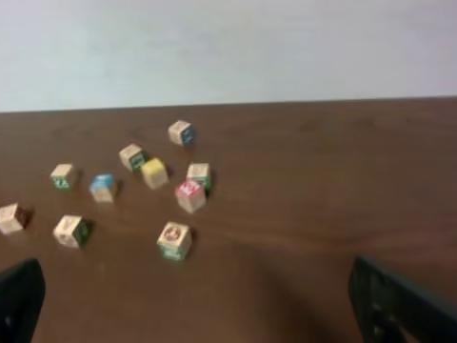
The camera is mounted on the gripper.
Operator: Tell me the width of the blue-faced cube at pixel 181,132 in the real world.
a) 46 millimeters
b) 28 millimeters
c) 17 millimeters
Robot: a
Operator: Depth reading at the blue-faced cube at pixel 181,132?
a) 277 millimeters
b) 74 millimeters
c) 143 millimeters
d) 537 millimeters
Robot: d
